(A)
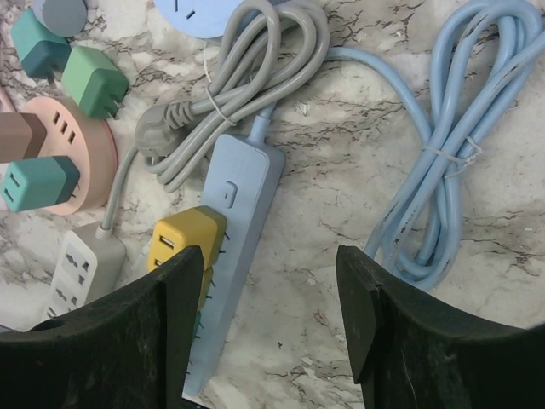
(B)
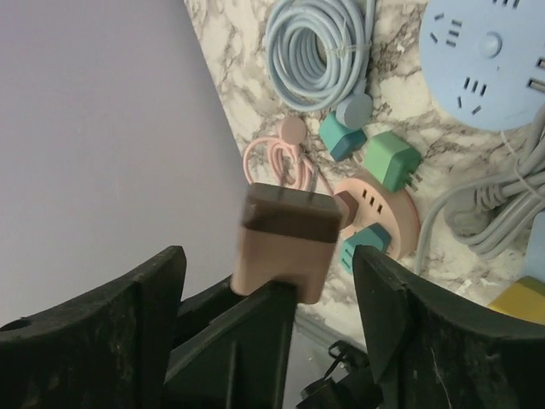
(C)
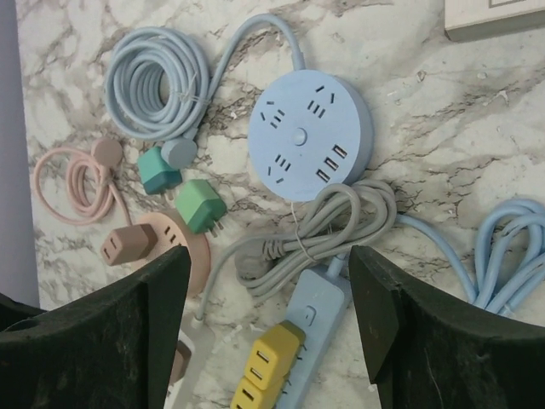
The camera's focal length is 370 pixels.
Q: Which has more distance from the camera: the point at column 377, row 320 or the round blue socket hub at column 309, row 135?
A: round blue socket hub at column 309, row 135
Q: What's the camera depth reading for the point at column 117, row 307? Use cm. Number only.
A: 8.6
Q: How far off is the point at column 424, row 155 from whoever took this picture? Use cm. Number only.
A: 27.8
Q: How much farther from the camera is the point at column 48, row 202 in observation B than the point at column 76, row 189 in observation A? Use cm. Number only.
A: 31.5
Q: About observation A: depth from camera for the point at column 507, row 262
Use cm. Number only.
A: 20.5
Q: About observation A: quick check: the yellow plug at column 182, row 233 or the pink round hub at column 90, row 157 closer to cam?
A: yellow plug
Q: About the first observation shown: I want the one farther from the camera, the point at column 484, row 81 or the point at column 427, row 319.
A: point at column 484, row 81
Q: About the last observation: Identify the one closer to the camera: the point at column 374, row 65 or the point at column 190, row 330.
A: point at column 374, row 65
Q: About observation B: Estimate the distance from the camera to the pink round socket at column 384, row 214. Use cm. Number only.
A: 37.1
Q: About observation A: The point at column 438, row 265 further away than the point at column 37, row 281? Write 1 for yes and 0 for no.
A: 0
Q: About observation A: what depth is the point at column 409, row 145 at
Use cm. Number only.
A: 21.8
